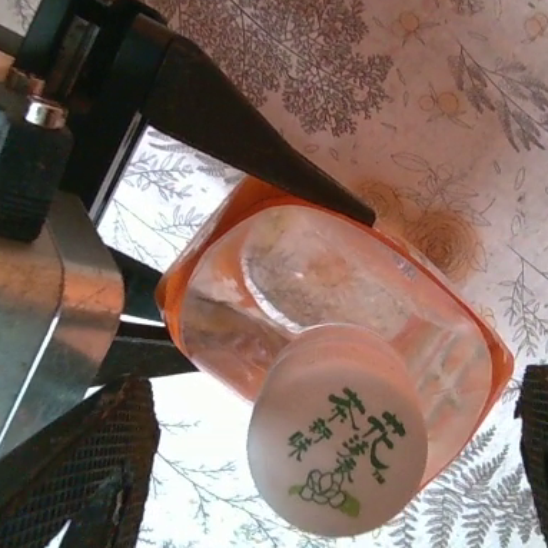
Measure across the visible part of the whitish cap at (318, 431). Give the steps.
Real size ≈ 3.0 cm
Edges: (248, 431), (427, 431)
Size in the image = 427 − 248 = 179 px
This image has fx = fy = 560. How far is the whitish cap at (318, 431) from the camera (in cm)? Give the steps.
Depth = focal length × real size / size in the image = 560 × 3.0 / 179 = 9.4 cm
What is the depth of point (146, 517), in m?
0.30
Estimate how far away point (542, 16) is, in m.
0.29
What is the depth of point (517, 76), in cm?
29.4
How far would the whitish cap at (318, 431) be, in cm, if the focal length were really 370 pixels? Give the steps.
Depth = focal length × real size / size in the image = 370 × 3.0 / 179 = 6.2 cm
